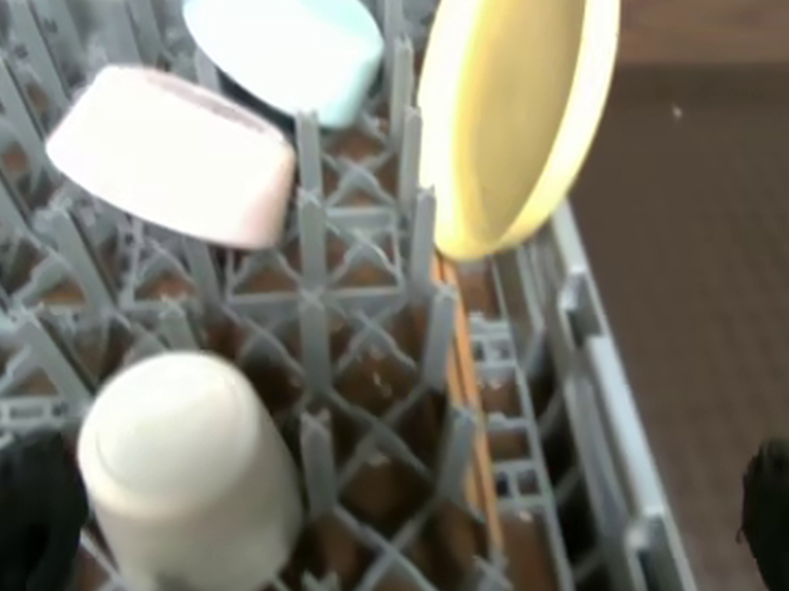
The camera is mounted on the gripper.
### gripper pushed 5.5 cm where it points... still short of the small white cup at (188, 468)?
yes

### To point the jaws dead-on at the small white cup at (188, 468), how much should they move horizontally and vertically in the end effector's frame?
6.9 cm left, 9.1 cm down

